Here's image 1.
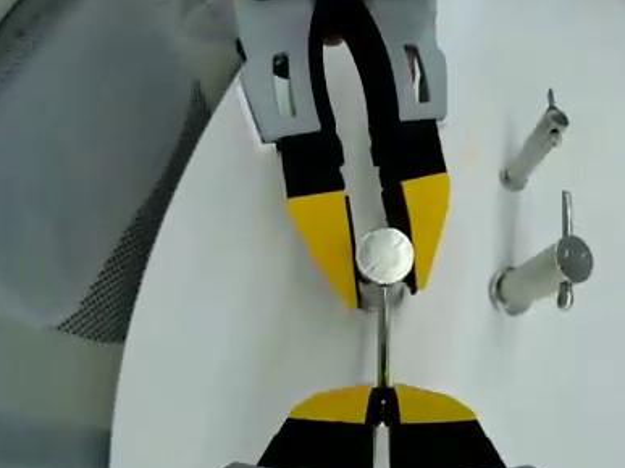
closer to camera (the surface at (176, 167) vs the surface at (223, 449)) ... surface at (223, 449)
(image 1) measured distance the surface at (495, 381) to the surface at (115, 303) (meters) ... 0.306
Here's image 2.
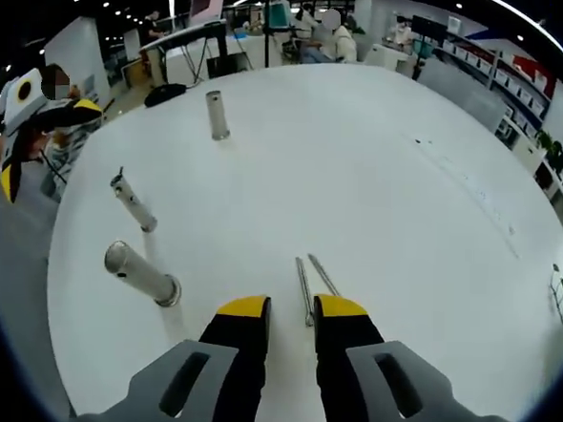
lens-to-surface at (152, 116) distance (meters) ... 0.325
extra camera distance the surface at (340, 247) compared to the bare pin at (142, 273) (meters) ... 0.063
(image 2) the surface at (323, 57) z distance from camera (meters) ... 1.571
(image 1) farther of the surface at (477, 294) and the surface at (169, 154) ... surface at (169, 154)
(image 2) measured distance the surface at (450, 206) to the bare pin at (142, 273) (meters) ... 0.297
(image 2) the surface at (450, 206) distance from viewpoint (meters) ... 0.180
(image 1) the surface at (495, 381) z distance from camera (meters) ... 0.144
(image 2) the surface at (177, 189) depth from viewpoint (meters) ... 0.193
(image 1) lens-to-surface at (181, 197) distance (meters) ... 0.208
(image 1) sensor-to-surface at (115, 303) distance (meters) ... 0.277
